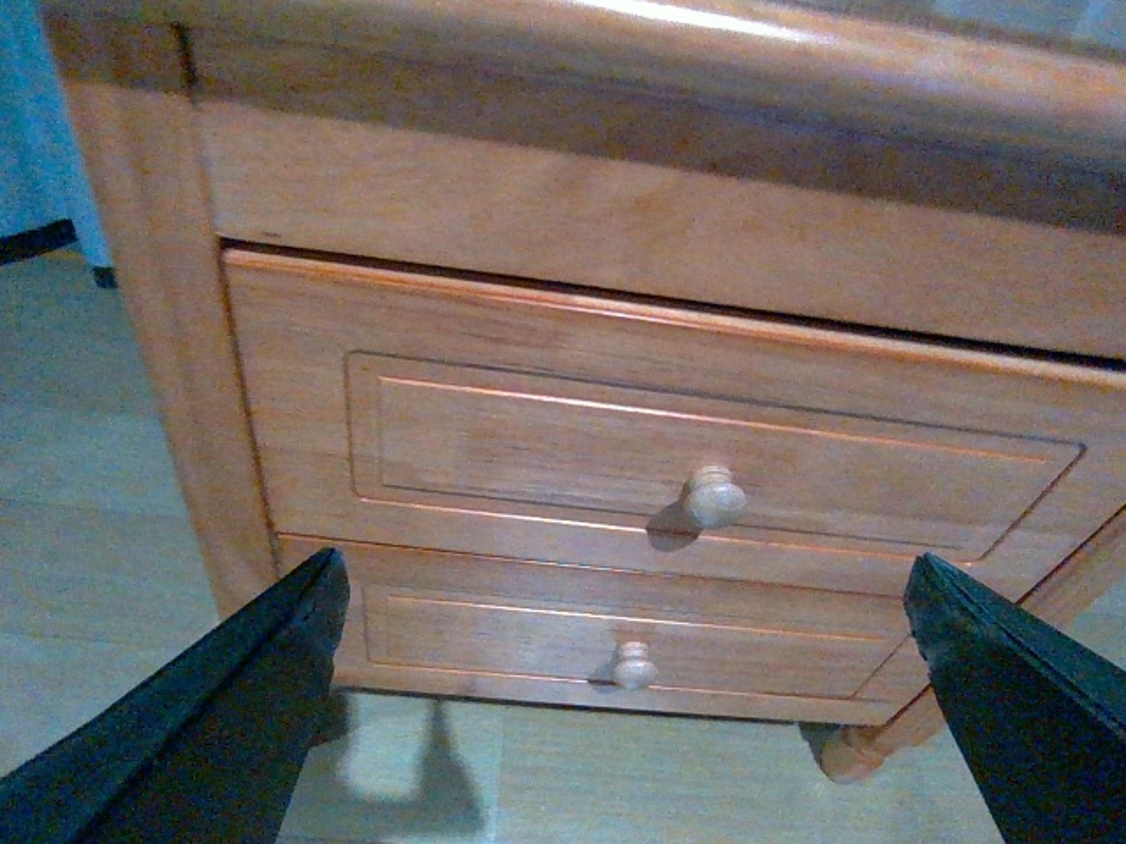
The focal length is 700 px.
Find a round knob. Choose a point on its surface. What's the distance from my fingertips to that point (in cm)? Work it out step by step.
Where the fingertips would meet: at (623, 579), depth ~ 10.2 cm
Round knob: at (713, 502), depth ~ 27.5 cm
Ahead = object depth - fingertip depth = 27.5 - 10.2 = 17.3 cm
Right of the fingertips ~ 5.0 cm
Down from the fingertips ~ 0.6 cm
Straight-line distance = sqrt(ahead**2 + right**2 + down**2) = sqrt(17.3**2 + 5.0**2 + 0.6**2) = 18.0 cm
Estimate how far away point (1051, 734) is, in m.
0.07
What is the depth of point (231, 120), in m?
0.20
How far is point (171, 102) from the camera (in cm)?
19.4
